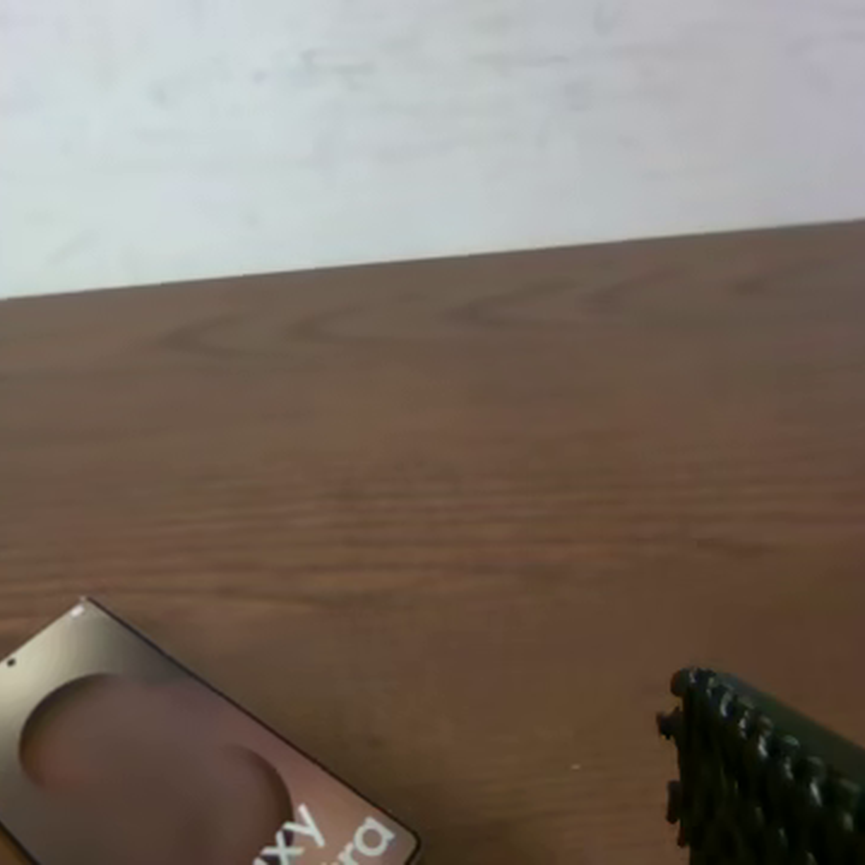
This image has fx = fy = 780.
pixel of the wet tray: Wet tray not found.
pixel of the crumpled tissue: Not in frame.
